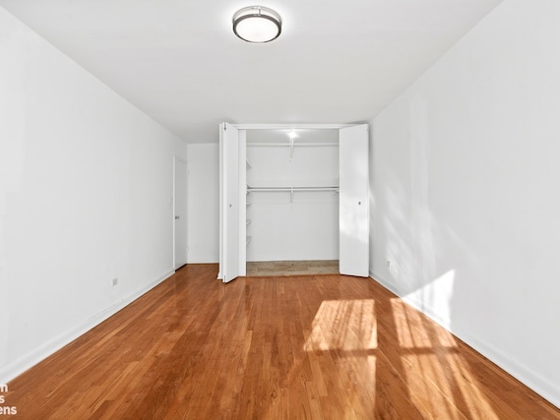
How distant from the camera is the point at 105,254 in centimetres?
318

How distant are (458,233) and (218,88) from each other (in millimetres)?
2779

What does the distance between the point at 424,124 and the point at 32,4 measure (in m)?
3.27

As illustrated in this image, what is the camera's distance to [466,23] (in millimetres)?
2167

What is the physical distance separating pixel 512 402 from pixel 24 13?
12.6 feet

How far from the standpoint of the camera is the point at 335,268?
5.37 metres

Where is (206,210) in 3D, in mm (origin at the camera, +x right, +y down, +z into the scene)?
(-1483, 22, 6091)

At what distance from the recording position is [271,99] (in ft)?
12.1

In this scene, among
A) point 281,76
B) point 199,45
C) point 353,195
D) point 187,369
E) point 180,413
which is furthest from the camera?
point 353,195

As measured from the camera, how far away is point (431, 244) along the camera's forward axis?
9.34 feet

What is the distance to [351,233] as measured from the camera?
4.72 meters

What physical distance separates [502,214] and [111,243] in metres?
3.59

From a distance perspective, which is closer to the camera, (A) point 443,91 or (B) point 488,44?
(B) point 488,44

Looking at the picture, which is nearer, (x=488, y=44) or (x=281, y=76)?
(x=488, y=44)

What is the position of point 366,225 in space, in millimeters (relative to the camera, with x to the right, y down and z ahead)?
(1354, 247, 4639)

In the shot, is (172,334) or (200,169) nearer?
(172,334)

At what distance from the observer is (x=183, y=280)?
4641mm

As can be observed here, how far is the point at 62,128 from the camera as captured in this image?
2557 mm

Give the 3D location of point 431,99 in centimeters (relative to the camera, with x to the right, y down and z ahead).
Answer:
(147, -107, 287)

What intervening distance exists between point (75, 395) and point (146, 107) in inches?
129

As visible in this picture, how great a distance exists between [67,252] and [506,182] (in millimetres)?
3428

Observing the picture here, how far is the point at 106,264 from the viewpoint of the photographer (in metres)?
3.19

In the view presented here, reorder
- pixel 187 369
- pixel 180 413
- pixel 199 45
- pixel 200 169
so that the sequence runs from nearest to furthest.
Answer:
pixel 180 413
pixel 187 369
pixel 199 45
pixel 200 169
